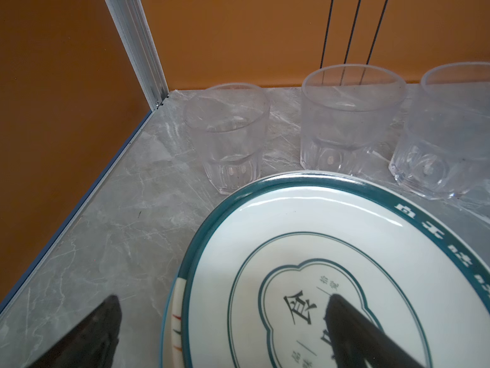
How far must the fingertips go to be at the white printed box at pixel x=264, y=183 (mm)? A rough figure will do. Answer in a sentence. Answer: I'd need a view that shows the white printed box, and this one doesn't.
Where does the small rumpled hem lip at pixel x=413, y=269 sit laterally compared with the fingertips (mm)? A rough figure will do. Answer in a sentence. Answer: This photo doesn't show any small rumpled hem lip.
